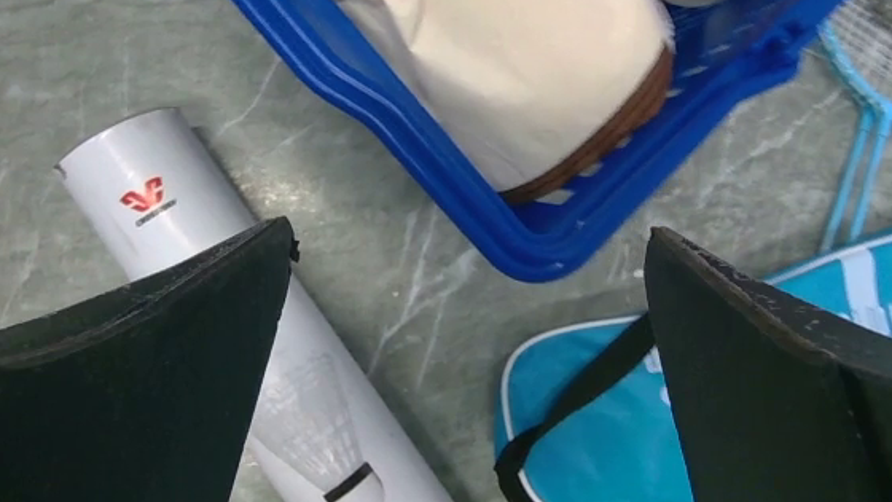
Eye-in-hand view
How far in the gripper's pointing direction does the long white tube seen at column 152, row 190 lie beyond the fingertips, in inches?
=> Roughly 3.8 inches.
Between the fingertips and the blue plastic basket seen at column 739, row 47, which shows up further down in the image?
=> In the image, the fingertips appear further down.
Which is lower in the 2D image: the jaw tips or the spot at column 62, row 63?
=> The jaw tips are lower in the 2D image.
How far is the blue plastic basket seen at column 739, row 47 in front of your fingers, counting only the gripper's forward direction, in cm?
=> About 11.2 centimetres, forward only.
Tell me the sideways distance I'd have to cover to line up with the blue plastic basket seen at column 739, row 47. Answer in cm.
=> Looks like 10.3 centimetres to the right.
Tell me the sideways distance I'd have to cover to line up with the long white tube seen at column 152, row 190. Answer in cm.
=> Probably 15.9 centimetres to the left.
